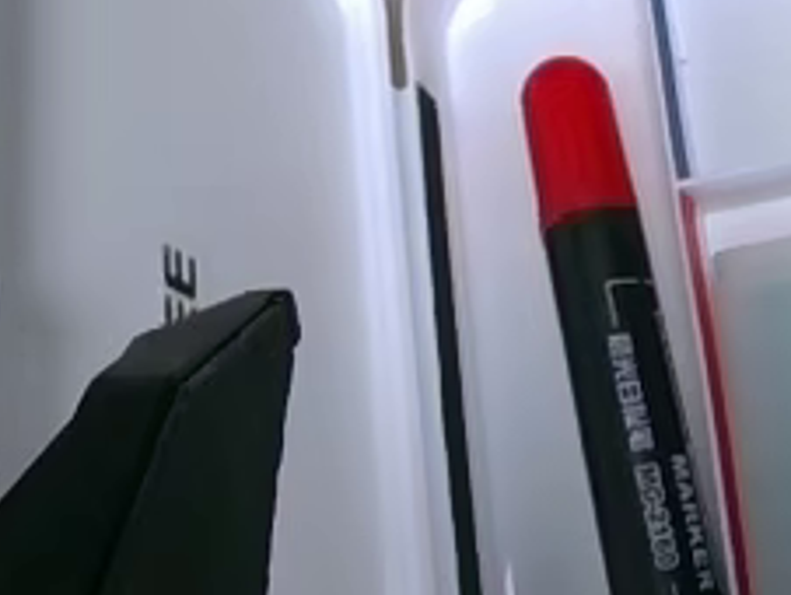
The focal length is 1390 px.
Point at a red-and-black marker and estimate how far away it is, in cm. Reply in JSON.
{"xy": [645, 491], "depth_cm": 22.3}
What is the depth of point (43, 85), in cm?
19.9
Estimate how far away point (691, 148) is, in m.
0.251
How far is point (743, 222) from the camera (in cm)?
24.2
